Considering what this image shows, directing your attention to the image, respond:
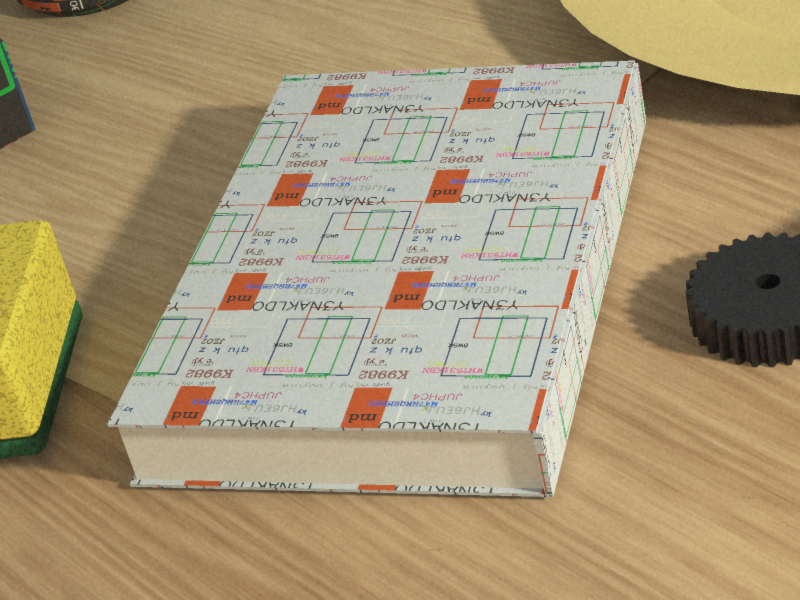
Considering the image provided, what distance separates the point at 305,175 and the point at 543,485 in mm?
150

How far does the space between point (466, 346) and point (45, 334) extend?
0.131 m

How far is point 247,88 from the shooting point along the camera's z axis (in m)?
0.711

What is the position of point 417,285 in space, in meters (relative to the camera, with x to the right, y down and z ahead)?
(0.005, -0.004, 0.559)

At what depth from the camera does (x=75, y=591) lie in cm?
52.3

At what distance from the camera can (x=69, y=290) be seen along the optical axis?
60.8 centimetres

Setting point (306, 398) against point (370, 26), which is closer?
point (306, 398)

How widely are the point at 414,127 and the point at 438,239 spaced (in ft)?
0.206

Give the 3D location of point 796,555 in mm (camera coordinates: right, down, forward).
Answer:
(97, 62, 484)

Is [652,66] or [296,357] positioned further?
[652,66]

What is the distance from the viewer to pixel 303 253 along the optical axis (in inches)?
22.91

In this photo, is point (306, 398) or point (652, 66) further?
point (652, 66)

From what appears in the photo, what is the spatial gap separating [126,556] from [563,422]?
4.79 inches

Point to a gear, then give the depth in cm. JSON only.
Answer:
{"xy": [748, 300], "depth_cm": 54.6}

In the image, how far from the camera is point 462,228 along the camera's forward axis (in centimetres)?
57.6

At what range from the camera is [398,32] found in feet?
2.369

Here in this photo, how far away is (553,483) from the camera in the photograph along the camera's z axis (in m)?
0.515

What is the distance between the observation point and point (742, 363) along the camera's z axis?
1.784 feet
